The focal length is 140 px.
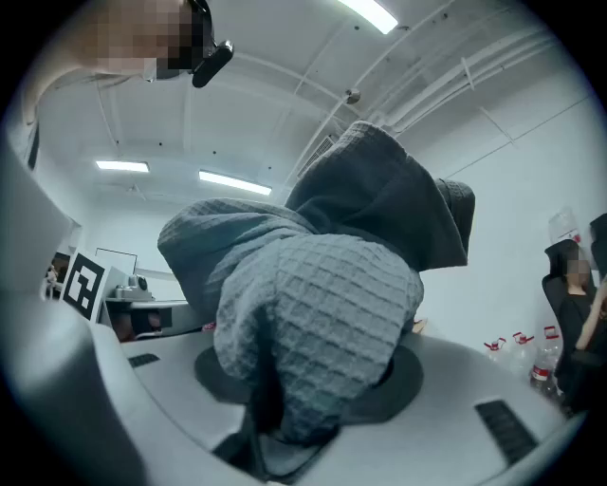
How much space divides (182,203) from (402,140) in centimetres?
471.1

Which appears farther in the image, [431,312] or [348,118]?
[348,118]

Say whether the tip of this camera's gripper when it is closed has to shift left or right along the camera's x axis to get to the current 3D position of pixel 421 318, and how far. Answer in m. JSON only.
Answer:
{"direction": "right", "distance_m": 1.326}

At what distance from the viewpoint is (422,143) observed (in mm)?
1389

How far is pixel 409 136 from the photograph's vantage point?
1.549 meters

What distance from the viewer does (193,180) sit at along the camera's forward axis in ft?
8.355

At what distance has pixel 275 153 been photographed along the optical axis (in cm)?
237.6

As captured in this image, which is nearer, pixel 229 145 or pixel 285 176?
pixel 229 145

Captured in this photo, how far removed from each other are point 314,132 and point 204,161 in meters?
2.147

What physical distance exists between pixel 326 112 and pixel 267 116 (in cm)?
90.2

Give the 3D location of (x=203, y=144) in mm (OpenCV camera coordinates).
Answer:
(-1800, -1774, 1937)

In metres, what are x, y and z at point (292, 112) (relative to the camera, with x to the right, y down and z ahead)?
(-0.181, -1.998, 1.719)

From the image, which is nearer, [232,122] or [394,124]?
[394,124]

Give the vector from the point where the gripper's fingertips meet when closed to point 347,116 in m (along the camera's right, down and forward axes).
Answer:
(0.666, -2.014, 1.611)

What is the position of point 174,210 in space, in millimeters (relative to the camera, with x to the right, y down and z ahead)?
(-3185, -832, 2741)

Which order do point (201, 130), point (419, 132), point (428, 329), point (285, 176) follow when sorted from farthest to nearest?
point (285, 176)
point (201, 130)
point (419, 132)
point (428, 329)

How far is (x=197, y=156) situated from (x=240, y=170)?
891mm

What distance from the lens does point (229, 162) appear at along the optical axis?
239.0 centimetres

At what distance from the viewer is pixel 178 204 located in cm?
281.9

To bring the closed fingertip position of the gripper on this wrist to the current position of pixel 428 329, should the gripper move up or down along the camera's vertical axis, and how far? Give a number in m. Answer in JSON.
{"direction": "down", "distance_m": 0.888}

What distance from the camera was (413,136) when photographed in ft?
4.874

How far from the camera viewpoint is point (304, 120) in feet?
6.041

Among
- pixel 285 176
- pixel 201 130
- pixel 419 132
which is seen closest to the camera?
pixel 419 132

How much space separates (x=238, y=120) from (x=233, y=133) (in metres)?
0.257

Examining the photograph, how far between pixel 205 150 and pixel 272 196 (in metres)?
1.769

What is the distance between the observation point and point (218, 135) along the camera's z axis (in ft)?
6.125

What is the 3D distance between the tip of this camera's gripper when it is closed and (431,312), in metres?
1.876
